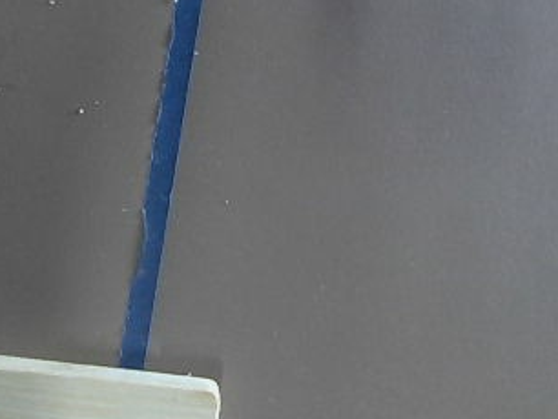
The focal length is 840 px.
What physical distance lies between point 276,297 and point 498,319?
89 mm

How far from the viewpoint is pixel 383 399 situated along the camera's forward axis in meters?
0.344

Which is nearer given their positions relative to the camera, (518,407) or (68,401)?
(68,401)

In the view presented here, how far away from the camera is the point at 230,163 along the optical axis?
12.94 inches

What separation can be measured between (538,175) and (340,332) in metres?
0.101

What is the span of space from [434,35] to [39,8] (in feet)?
0.507

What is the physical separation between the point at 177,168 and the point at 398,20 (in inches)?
4.10

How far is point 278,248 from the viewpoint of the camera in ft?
1.096

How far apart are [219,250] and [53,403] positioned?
0.277 ft

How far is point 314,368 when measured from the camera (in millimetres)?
340

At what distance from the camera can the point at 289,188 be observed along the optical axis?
33.2 centimetres

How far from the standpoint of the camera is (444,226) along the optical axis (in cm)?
33.9

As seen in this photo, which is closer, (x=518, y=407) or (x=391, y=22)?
(x=391, y=22)

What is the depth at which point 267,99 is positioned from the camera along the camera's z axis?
327 millimetres

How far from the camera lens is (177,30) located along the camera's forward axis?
1.055 feet

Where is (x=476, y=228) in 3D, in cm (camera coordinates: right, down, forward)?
(7.8, 0.7, 34.0)

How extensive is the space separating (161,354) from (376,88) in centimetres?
13.4

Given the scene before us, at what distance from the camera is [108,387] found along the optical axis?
32.2 centimetres

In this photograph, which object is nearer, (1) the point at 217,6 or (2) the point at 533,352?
(1) the point at 217,6

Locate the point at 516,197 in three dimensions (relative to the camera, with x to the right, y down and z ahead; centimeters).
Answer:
(9.4, -0.5, 34.1)

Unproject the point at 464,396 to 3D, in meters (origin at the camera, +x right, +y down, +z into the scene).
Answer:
(0.073, 0.074, 0.347)
